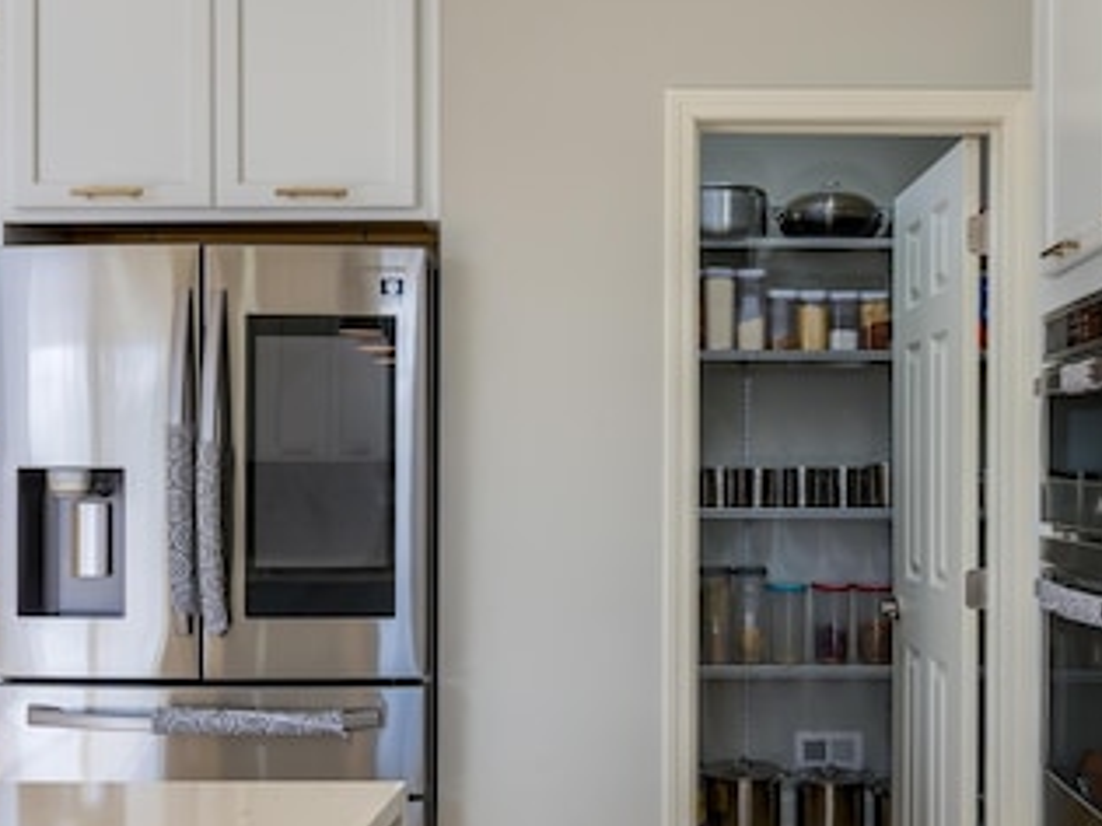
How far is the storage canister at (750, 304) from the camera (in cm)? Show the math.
Opposite edges: (752, 268), (752, 352)
Physical size: about 27.7 cm
Size in the image = 352 - 268 = 84 px
Focal length: about 1280 px
Distance from the camera = focal length * physical size / size in the image = 1280 * 27.7 / 84 = 422.1 cm
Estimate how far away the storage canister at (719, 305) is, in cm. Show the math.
Opposite edges: (719, 269), (719, 352)
Physical size: about 27.0 cm
Size in the image = 352 - 269 = 83 px
Distance from the camera = focal length * physical size / size in the image = 1280 * 27.0 / 83 = 416.4 cm
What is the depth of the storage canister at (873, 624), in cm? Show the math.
Opposite edges: (872, 584), (872, 664)
Physical size: about 27.5 cm
Size in the image = 664 - 584 = 80 px
Distance from the camera = focal length * physical size / size in the image = 1280 * 27.5 / 80 = 440.0 cm
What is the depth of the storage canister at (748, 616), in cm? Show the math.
Opposite edges: (751, 568), (750, 664)
Physical size: about 33.2 cm
Size in the image = sqrt((751 - 750)^2 + (664 - 568)^2) = 96 px
Distance from the camera = focal length * physical size / size in the image = 1280 * 33.2 / 96 = 442.7 cm
